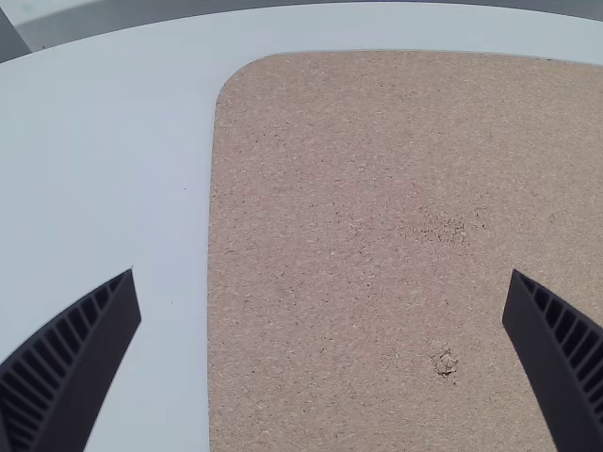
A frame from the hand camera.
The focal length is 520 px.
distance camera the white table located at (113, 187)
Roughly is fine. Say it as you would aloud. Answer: twenty-nine centimetres
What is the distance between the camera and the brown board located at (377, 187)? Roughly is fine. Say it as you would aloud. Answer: twenty-eight centimetres
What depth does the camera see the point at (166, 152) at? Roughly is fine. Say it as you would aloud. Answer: twenty-nine centimetres
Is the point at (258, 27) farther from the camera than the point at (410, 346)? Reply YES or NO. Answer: YES
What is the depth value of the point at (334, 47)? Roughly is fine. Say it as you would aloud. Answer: thirty-one centimetres
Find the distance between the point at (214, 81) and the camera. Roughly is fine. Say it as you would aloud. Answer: thirty-one centimetres
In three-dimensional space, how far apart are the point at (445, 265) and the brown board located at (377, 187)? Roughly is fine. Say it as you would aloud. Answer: six centimetres
